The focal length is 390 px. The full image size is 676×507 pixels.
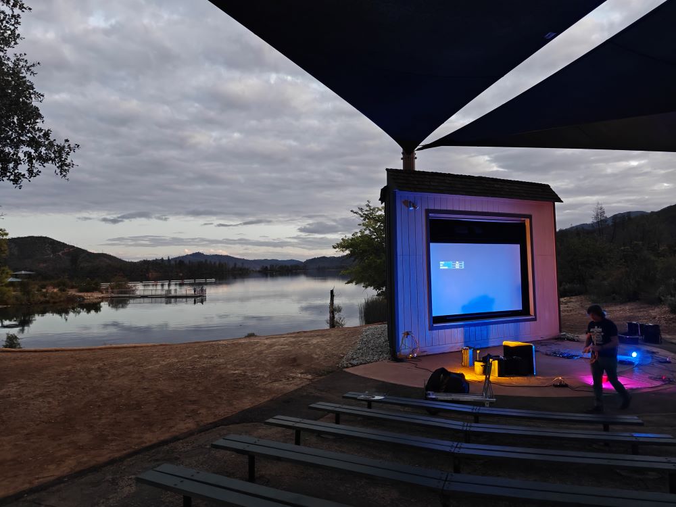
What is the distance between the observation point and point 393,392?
20.3 ft

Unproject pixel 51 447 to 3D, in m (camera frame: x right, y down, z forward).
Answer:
(-3.24, 2.19, 4.39)

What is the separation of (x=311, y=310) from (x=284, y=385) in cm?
3370

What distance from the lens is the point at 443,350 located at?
937 centimetres

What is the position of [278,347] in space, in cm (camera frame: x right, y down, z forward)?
(-154, 243, 1009)

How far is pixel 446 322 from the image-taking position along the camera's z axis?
31.2ft

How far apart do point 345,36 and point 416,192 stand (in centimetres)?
410

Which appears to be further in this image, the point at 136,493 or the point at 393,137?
the point at 393,137

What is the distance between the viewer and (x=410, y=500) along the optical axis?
2.98 metres

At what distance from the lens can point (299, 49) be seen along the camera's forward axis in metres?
6.48

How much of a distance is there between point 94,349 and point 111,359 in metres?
2.66

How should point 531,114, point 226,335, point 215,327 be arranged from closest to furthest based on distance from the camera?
point 531,114, point 226,335, point 215,327

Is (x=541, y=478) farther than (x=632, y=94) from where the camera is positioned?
No

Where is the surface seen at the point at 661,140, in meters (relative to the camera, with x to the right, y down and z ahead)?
(7.86, -2.75, 9.44)

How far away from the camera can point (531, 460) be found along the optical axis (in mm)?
2955

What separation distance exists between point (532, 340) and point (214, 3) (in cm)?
1048

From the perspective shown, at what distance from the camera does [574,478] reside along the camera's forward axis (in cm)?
323

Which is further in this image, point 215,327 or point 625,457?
point 215,327

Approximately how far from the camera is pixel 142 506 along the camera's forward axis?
2975 millimetres

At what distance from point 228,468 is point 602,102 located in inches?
314

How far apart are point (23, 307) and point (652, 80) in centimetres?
6289

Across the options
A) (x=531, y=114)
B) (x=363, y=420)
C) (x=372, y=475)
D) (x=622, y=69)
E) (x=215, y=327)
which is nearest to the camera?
(x=372, y=475)

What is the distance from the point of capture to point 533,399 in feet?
19.0
